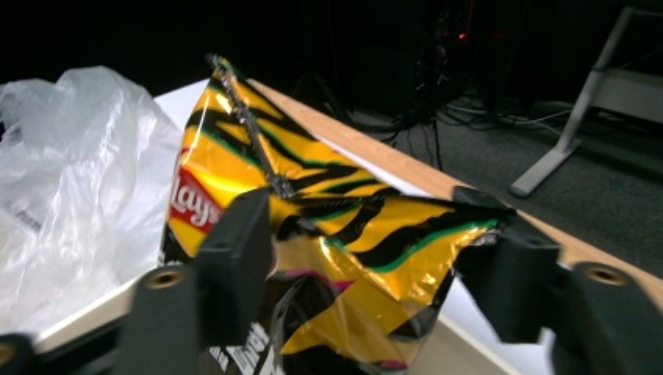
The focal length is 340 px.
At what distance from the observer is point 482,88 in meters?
1.72

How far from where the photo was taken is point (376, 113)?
5.613 ft

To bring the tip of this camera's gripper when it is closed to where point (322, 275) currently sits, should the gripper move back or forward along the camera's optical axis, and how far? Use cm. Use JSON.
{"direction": "back", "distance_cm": 2.9}

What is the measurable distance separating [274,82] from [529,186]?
115.9cm

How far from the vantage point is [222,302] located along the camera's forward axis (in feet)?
0.23

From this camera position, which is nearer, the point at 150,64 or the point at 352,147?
the point at 352,147

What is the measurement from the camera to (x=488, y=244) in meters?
0.08

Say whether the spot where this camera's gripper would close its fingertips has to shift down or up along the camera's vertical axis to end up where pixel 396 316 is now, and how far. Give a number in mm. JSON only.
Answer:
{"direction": "down", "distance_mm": 21}

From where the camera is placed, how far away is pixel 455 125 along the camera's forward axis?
5.530 ft

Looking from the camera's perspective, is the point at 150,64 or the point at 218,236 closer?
the point at 218,236

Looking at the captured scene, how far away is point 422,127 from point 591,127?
79.8cm

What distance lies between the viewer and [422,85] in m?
1.64

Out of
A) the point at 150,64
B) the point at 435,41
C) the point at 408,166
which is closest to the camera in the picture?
the point at 408,166

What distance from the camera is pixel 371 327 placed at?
0.261ft

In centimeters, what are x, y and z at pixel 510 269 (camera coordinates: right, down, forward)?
(4.0, 1.8, 7.5)

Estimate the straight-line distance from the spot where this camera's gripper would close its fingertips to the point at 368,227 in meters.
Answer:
0.03

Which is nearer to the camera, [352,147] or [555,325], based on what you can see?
[555,325]

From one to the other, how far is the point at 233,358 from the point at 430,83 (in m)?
1.77

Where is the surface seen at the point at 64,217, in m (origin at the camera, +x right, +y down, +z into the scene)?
(-0.185, 0.021, 0.234)

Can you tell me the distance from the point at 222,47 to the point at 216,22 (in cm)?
9.3

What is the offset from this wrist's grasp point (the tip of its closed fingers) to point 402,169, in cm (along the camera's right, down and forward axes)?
(8.1, -3.2, 30.8)

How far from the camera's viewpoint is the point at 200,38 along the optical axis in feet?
4.12

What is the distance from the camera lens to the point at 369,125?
1662mm

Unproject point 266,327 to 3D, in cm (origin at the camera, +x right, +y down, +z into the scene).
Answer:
(-1.8, 3.9, 9.6)

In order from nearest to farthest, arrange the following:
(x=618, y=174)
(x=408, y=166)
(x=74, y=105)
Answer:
(x=74, y=105) → (x=408, y=166) → (x=618, y=174)

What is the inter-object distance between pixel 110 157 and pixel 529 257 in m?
0.29

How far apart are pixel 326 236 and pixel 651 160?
1.91 meters
